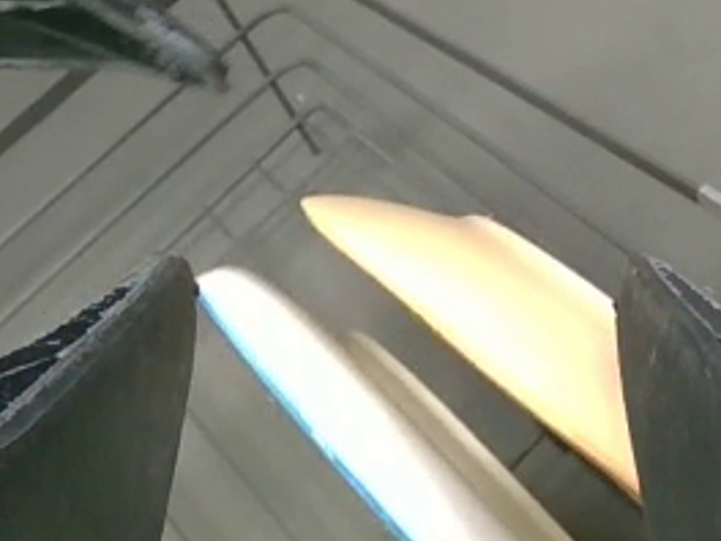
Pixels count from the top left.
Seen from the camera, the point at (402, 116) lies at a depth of 19.8 inches.
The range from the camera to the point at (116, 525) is 4.5 inches.
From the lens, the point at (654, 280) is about 5.1 inches away.
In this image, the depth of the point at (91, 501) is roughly 4.2 inches.
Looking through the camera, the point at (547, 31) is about 19.5 inches away.
